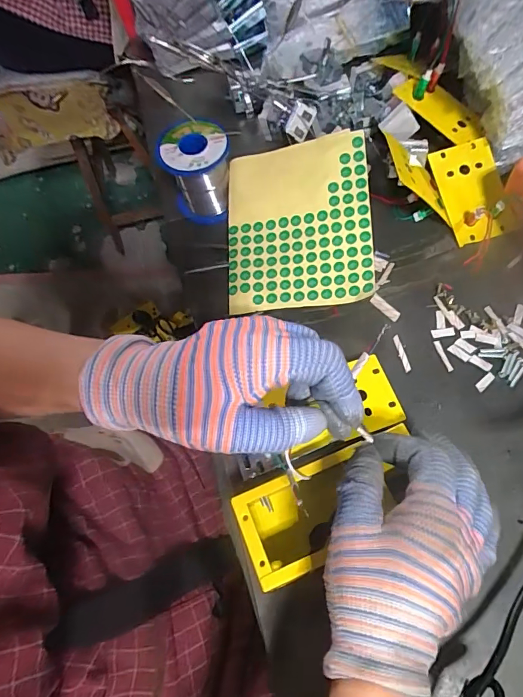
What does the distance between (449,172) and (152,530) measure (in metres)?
0.440

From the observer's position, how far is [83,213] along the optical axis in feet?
5.335

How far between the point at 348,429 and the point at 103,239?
1.488m

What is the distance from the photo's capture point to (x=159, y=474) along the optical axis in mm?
455

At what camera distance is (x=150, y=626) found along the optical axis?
1.039ft

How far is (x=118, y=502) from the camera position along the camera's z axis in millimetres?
372

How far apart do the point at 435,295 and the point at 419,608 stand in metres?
0.259

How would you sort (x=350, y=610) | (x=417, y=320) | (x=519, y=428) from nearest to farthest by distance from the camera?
1. (x=350, y=610)
2. (x=519, y=428)
3. (x=417, y=320)

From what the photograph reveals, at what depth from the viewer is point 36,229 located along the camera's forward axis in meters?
1.681

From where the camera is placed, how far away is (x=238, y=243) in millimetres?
399

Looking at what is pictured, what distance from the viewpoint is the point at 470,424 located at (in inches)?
12.09

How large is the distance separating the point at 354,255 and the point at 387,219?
0.078 meters

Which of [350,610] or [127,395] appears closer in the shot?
[350,610]

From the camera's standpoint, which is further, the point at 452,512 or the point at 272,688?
the point at 272,688

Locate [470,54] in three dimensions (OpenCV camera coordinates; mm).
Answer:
(175, -239, 343)

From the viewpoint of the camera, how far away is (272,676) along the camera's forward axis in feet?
1.255

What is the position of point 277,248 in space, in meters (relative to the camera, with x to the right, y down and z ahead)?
(0.019, -0.088, 0.388)

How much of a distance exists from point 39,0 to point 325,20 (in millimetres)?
676

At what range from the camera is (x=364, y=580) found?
18.2 centimetres

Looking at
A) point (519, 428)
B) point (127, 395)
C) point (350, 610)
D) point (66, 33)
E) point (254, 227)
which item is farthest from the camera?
point (66, 33)

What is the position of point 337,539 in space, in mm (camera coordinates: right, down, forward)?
(41, 99, 202)

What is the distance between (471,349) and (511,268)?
93 mm

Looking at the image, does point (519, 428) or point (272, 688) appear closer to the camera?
point (519, 428)
